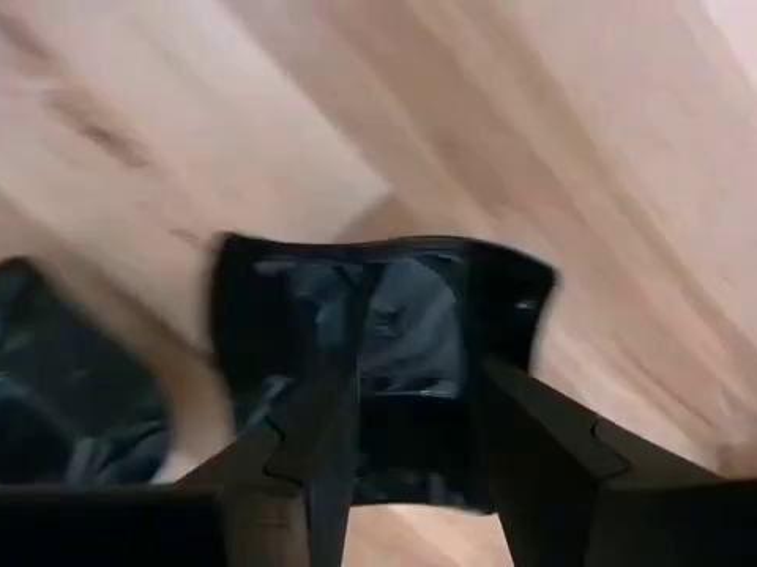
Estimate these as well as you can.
Relative to the fingertips, is the square black plate near (x=409, y=340) or the rounded plate near (x=24, y=392) nearer?
If you compare the square black plate near (x=409, y=340) and the rounded plate near (x=24, y=392), the one nearest the gripper jaws is the square black plate.
